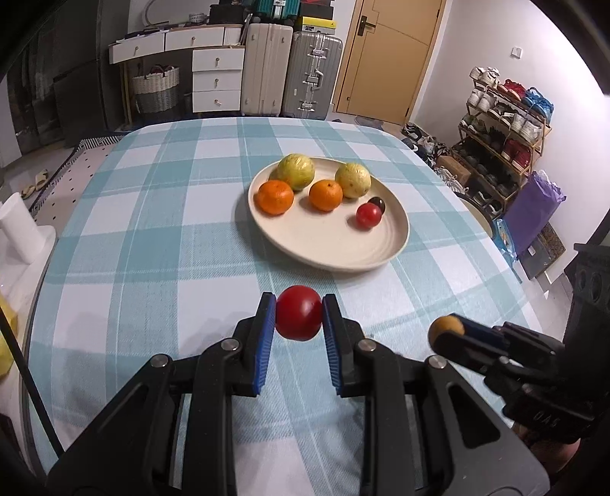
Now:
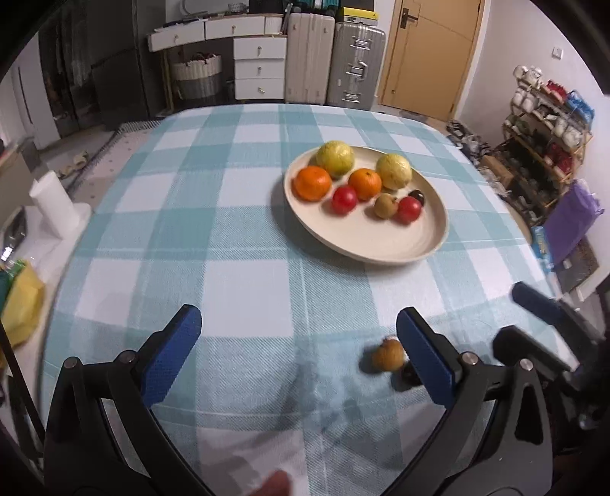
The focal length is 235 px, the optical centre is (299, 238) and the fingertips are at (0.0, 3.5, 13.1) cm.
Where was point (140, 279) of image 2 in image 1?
[114, 303]
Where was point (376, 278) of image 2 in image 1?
[345, 285]
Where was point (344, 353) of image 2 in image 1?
[323, 359]
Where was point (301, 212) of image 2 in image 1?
[266, 226]
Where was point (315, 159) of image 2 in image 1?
[276, 172]
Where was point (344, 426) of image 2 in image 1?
[334, 427]
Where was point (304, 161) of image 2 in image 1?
[265, 175]
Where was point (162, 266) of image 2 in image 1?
[134, 288]
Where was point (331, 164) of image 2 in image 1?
[292, 177]
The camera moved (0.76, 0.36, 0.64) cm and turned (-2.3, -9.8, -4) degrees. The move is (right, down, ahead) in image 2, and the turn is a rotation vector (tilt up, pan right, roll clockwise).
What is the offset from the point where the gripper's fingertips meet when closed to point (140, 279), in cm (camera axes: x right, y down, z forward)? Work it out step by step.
Same point in image 1: (114, 303)
Lens distortion: too large to triangulate
Depth ≈ 21.2 cm
Right of the camera ≈ -17.4 cm
Down from the camera ≈ 4.4 cm
From the fingertips = (right, down, depth) − fingertips = (-17.4, 4.4, 21.2) − (0.0, 3.5, 13.1) = (-17.4, 0.9, 8.1) cm
Is that point where the fingertips would close? no
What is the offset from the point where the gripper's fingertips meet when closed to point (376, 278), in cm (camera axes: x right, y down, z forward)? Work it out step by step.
Same point in image 1: (345, 285)
Lens distortion: small
With the camera's turn undone = (345, 285) rotated by (2.3, 9.8, 4) degrees = (385, 282)
Disparity in x = 385 − 376 = 9 px, too small to triangulate
Depth ≈ 23.9 cm
Right of the camera ≈ 8.3 cm
Down from the camera ≈ 4.2 cm
From the fingertips = (right, down, depth) − fingertips = (8.3, 4.2, 23.9) − (0.0, 3.5, 13.1) = (8.3, 0.7, 10.8) cm
Is that point where the fingertips would close? no
